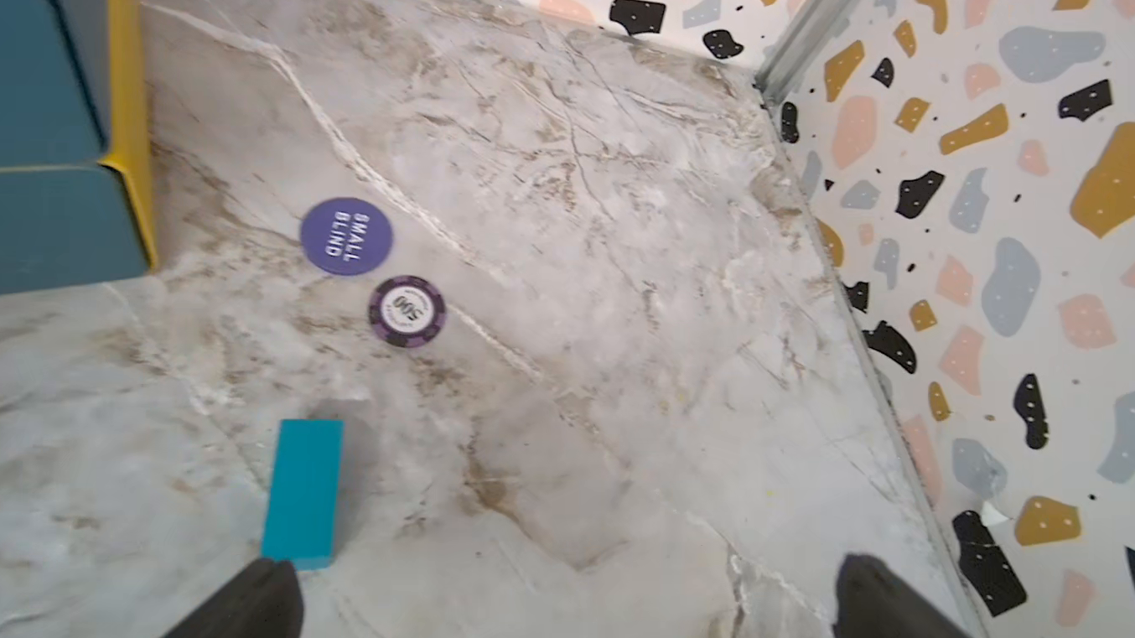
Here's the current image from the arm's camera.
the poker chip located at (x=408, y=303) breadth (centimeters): 3.9
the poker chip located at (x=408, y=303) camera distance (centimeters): 30.5
